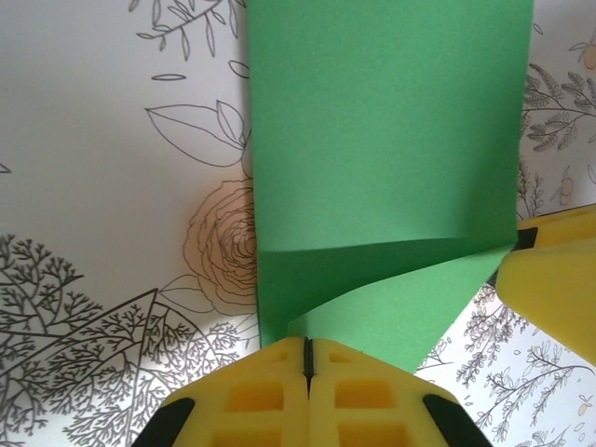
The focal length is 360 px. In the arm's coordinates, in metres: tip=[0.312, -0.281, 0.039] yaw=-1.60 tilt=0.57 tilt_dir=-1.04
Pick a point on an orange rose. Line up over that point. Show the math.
Orange rose: pixel (220, 246)
Where the gripper would land: (276, 327)
Gap right in the image ≈ -0.016 m
Gap up in the image ≈ 0.027 m
Image right, in the arm's axes = (cos(yaw), sin(yaw)) = (cos(-1.60), sin(-1.60)) = (-0.029, -1.000)
Image up, in the arm's axes = (-sin(yaw), cos(yaw)) = (1.000, -0.029)
Move = gap right × image right + gap up × image up = -0.016 × (-0.029, -1.000) + 0.027 × (1.000, -0.029) = (0.027, 0.015) m
Goal = tip + move = (0.312, -0.281) + (0.027, 0.015) = (0.339, -0.266) m
Distance to move = √(0.027² + 0.015²) = 0.031 m
Lined up to begin with (within 0.02 m)? 0.031 ≥ 0.02, so no
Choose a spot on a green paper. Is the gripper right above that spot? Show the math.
Green paper: pixel (382, 318)
Where the gripper would land: (276, 327)
Gap right in the image ≈ 0.038 m
Gap up in the image ≈ -0.005 m (measured parallel to the ground, though from here the point appears above the landing spot)
Image right, in the arm's axes = (cos(yaw), sin(yaw)) = (cos(-1.60), sin(-1.60)) = (-0.029, -1.000)
Image up, in the arm's axes = (-sin(yaw), cos(yaw)) = (1.000, -0.029)
Move = gap right × image right + gap up × image up = 0.038 × (-0.029, -1.000) + (-0.005) × (1.000, -0.029) = (-0.006, -0.038) m
Goal = tip + move = (0.312, -0.281) + (-0.006, -0.038) = (0.306, -0.319) m
Distance to move = √((-0.006)² + (-0.038)²) = 0.038 m
Lined up (within 0.02 m)? 0.038 ≥ 0.02, so no
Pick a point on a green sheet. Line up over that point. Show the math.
Green sheet: pixel (387, 100)
Where the gripper would land: (276, 327)
Gap right in the image ≈ 0.037 m
Gap up in the image ≈ 0.068 m
Image right, in the arm's axes = (cos(yaw), sin(yaw)) = (cos(-1.60), sin(-1.60)) = (-0.029, -1.000)
Image up, in the arm's axes = (-sin(yaw), cos(yaw)) = (1.000, -0.029)
Move = gap right × image right + gap up × image up = 0.037 × (-0.029, -1.000) + 0.068 × (1.000, -0.029) = (0.067, -0.039) m
Goal = tip + move = (0.312, -0.281) + (0.067, -0.039) = (0.379, -0.320) m
Distance to move = √(0.067² + (-0.039)²) = 0.078 m
Lined up to begin with (within 0.02 m)? 0.078 ≥ 0.02, so no
